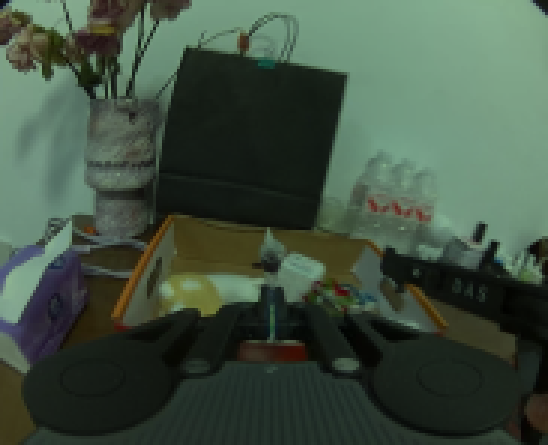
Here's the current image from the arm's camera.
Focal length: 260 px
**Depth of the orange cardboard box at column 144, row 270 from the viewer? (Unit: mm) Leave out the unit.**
236

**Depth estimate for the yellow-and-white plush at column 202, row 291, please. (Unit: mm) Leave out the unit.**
232

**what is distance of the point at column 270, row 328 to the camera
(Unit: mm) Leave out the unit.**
98

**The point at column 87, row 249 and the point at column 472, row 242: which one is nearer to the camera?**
point at column 87, row 249

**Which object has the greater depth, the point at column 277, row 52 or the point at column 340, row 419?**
point at column 277, row 52

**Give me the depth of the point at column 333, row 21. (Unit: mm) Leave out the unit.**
364

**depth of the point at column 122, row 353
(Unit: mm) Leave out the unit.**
57

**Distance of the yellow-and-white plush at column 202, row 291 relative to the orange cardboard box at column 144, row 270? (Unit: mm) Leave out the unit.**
66

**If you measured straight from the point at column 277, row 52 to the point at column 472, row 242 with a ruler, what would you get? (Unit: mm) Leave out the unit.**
685

